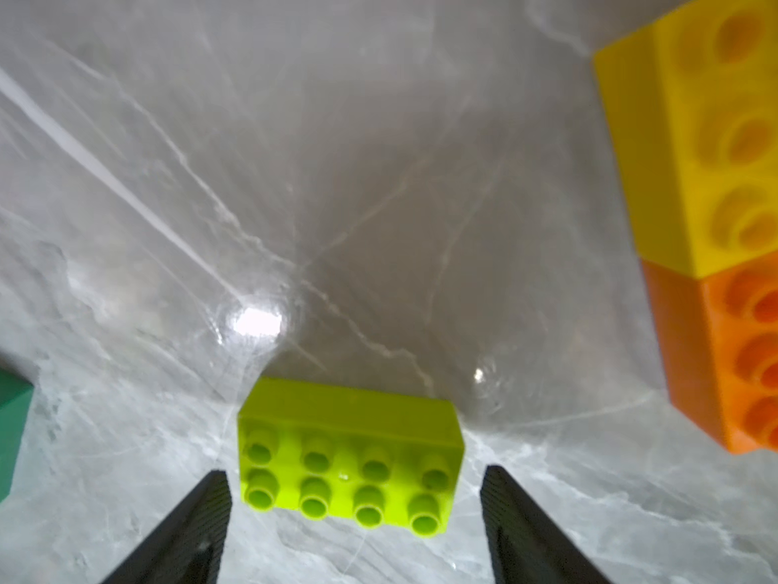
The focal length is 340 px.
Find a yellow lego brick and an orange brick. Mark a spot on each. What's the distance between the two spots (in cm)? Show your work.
Yellow lego brick: at (344, 452), depth ~ 9.4 cm
Orange brick: at (739, 323), depth ~ 7.2 cm
Difference in the image plane ~ 9.2 cm
Depth difference = 9.4 - 7.2 = 2.2 cm
Distance = sqrt(difference in the image plane**2 + depth difference**2) = sqrt(9.2**2 + 2.2**2) = 9.5 cm
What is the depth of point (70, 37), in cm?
8.4
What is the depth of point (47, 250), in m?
0.104
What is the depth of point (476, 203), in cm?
8.8
